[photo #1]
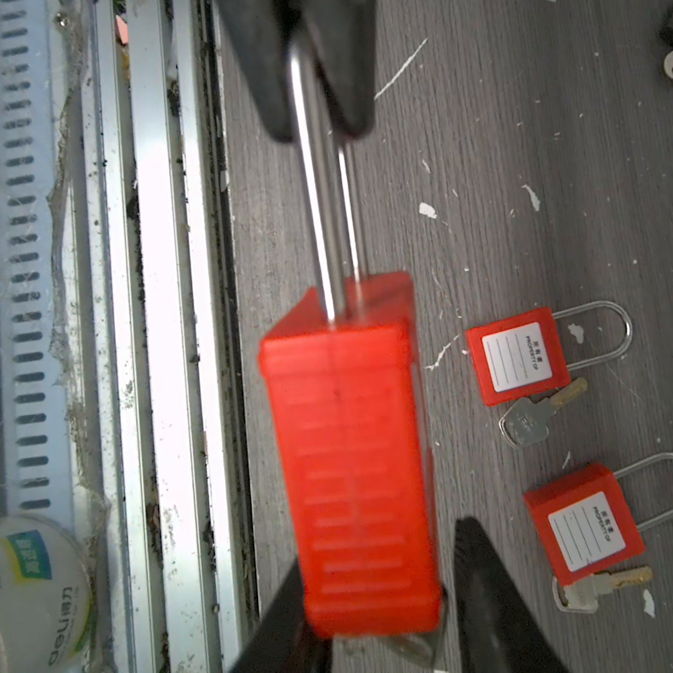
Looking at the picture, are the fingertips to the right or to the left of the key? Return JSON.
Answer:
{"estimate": "left"}
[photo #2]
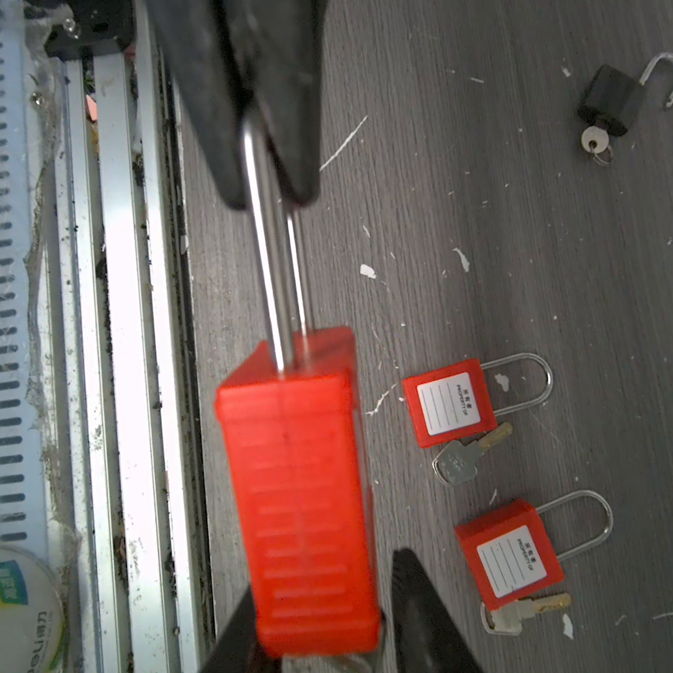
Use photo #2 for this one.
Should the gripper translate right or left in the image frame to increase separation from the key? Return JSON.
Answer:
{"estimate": "left"}
